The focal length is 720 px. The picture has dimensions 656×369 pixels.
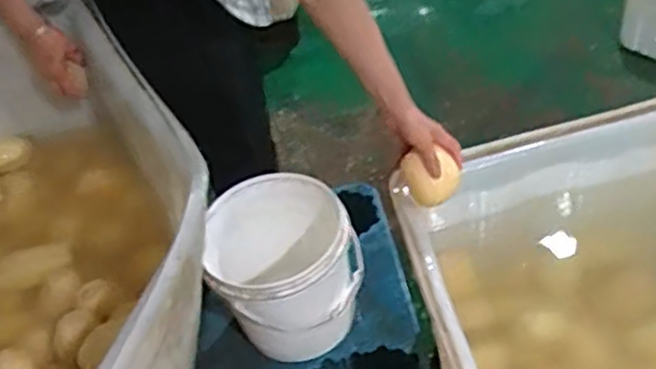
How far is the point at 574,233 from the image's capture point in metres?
1.322

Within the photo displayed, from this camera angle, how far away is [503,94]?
77.03 inches

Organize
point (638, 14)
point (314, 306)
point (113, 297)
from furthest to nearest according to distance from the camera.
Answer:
point (638, 14)
point (314, 306)
point (113, 297)

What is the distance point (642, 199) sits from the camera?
1.285 meters

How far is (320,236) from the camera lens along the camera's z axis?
1464 mm

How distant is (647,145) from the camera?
49.79 inches

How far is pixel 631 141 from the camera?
4.155ft

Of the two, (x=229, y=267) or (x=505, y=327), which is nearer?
(x=505, y=327)

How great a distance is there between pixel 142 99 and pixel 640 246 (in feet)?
2.961

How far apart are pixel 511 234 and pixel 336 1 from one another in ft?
1.862

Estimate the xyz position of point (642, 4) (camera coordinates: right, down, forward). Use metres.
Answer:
(0.845, -0.486, 1.946)

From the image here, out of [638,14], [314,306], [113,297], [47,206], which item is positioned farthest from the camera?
[638,14]

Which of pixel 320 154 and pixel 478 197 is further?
pixel 320 154

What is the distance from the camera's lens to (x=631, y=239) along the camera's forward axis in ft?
4.244

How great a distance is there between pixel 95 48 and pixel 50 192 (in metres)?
0.333

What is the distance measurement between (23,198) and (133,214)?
10.23 inches

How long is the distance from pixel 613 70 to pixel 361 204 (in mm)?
1043

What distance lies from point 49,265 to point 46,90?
347mm

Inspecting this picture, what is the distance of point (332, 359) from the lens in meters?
1.391

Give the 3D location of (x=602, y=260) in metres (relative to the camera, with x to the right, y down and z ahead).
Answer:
(0.494, 0.137, 1.307)

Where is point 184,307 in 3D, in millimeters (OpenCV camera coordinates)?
(-185, 159, 925)

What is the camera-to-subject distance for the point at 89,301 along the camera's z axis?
1135 mm

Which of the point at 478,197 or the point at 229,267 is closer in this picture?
the point at 478,197
